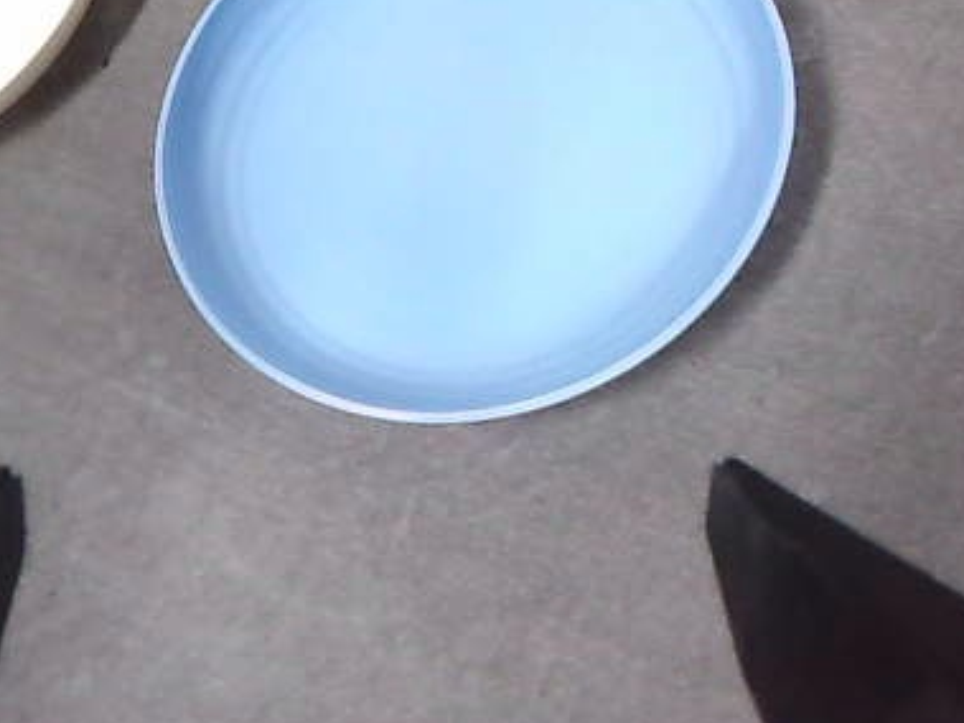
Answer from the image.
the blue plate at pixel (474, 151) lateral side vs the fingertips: right
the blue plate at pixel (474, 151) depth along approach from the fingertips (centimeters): 25
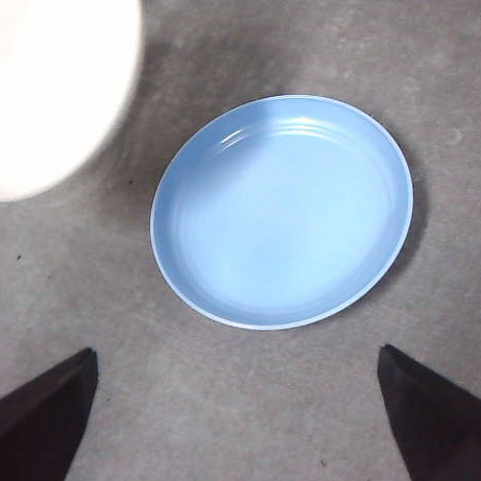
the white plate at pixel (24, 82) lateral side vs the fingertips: left
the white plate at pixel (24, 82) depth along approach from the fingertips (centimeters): 26
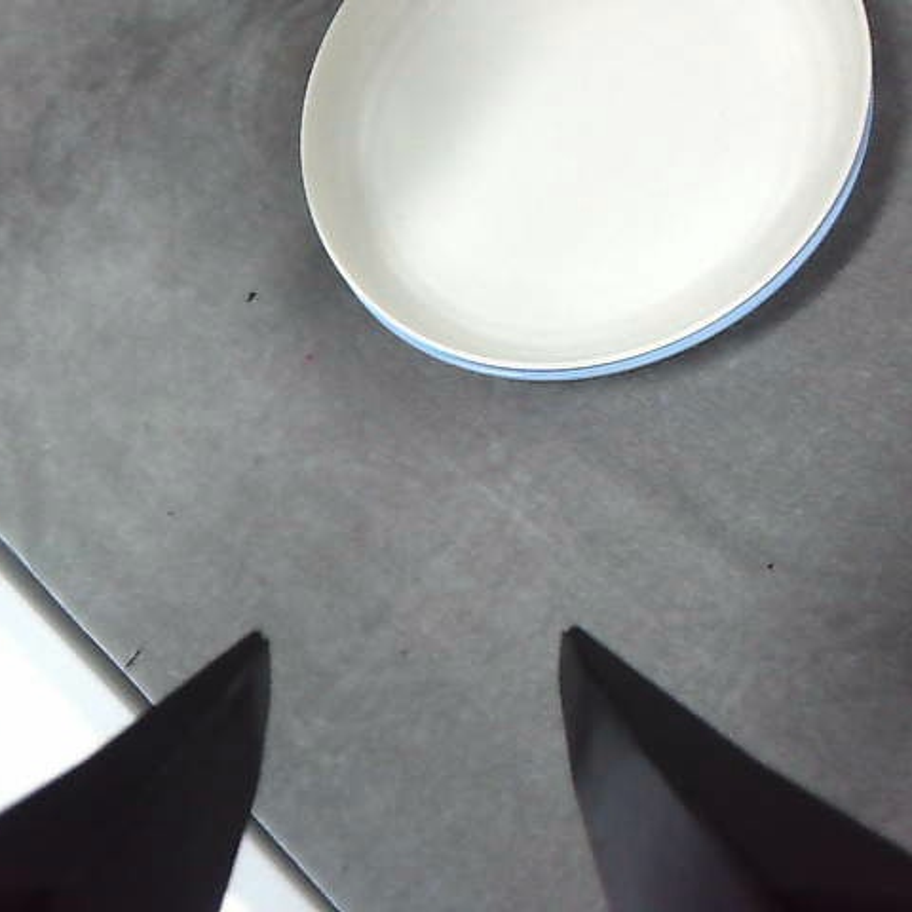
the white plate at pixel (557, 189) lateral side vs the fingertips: right
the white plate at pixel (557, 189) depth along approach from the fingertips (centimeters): 24
